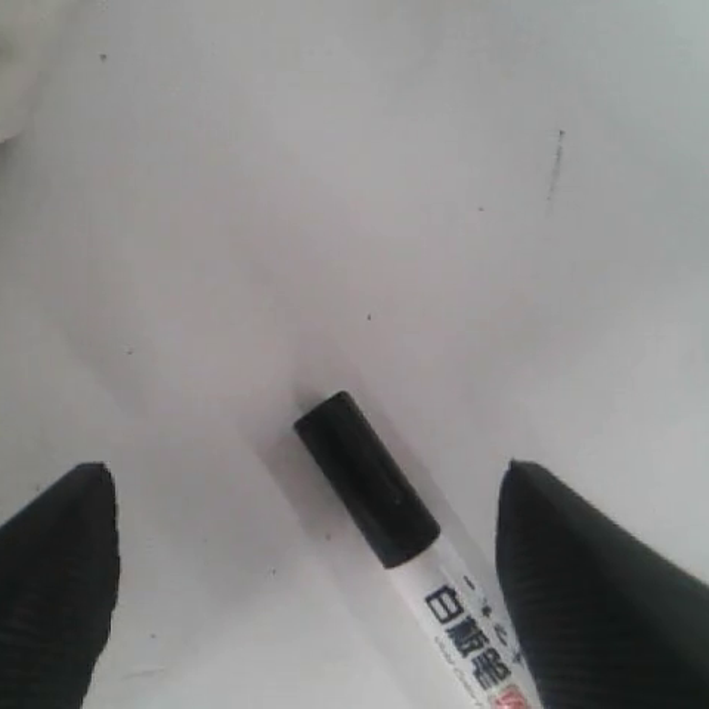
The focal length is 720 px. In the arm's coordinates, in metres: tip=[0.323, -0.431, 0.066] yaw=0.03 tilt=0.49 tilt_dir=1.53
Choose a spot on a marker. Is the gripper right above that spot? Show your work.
Marker: at (474, 643)
Where the gripper would land: (296, 485)
Gap right in the image ~ 0.036 m
Gap up in the image ~ -0.029 m
Image right, in the arm's axes = (cos(yaw), sin(yaw)) = (cos(0.03), sin(0.03)) = (1.000, 0.030)
Image up, in the arm's axes = (-sin(yaw), cos(yaw)) = (-0.030, 1.000)
Move = gap right * image right + gap up * image up = 0.036 * (1.000, 0.030) + (-0.029) * (-0.030, 1.000) = (0.037, -0.028) m
Goal = tip + move = (0.323, -0.431) + (0.037, -0.028) = (0.360, -0.459) m
Distance to move = sqrt(0.037**2 + (-0.028)**2) = 0.046 m
Lined up (within 0.02 m)? 0.046 >= 0.02, so no
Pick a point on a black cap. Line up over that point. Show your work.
Black cap: at (396, 523)
Where the gripper would land: (296, 485)
Gap right in the image ~ 0.021 m
Gap up in the image ~ -0.006 m
Image right, in the arm's axes = (cos(yaw), sin(yaw)) = (cos(0.03), sin(0.03)) = (1.000, 0.030)
Image up, in the arm's axes = (-sin(yaw), cos(yaw)) = (-0.030, 1.000)
Move = gap right * image right + gap up * image up = 0.021 * (1.000, 0.030) + (-0.006) * (-0.030, 1.000) = (0.021, -0.005) m
Goal = tip + move = (0.323, -0.431) + (0.021, -0.005) = (0.344, -0.436) m
Distance to move = sqrt(0.021**2 + (-0.005)**2) = 0.022 m
Lined up before moving (within 0.02 m)? 0.022 >= 0.02, so no
